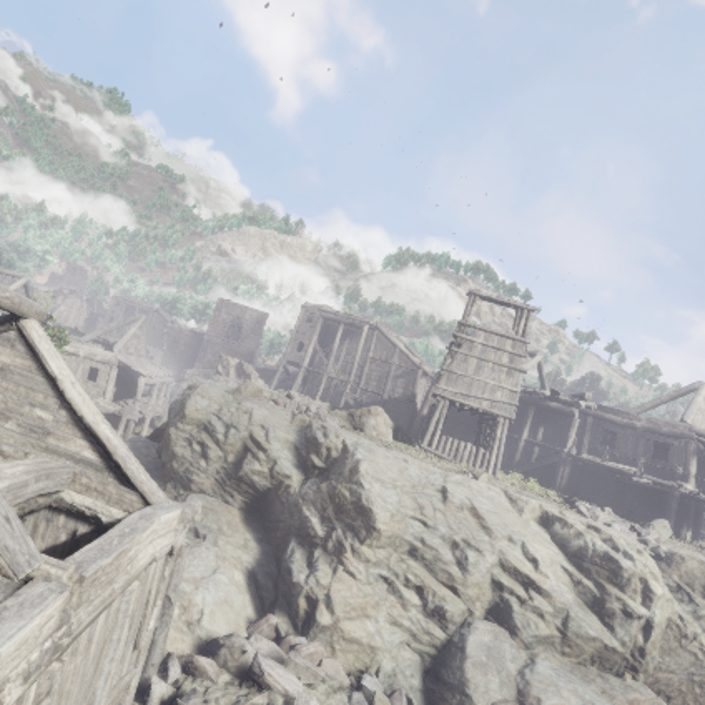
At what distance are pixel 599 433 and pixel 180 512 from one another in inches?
1082

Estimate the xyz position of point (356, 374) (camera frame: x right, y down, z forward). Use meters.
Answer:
(0.01, 1.91, 48.55)

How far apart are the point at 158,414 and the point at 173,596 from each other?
97.1ft

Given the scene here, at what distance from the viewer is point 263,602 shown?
16.9 metres

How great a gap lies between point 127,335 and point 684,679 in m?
32.4

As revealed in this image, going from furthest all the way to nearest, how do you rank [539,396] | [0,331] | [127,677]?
[539,396] → [0,331] → [127,677]

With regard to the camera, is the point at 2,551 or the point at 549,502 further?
the point at 549,502

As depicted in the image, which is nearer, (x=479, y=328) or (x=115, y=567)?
(x=115, y=567)

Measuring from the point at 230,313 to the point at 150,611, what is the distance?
2045 inches

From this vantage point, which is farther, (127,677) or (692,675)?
(692,675)

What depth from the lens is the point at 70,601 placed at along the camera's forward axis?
20.0ft

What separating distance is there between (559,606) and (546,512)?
3.70m

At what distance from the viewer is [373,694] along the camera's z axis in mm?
14548

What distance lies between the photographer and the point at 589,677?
1772 centimetres

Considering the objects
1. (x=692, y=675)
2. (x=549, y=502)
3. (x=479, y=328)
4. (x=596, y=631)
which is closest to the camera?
(x=596, y=631)

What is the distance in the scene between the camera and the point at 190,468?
1986cm

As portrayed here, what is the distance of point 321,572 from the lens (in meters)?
16.3

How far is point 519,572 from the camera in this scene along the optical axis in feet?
58.8

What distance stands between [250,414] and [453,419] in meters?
18.9

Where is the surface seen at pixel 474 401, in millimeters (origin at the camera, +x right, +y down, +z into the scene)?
(5578, 2249, 26610)

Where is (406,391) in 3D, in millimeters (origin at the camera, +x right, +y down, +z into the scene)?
(4210, 3201, 46688)

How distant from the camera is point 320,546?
17.4 m

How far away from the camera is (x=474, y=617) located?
56.9 ft
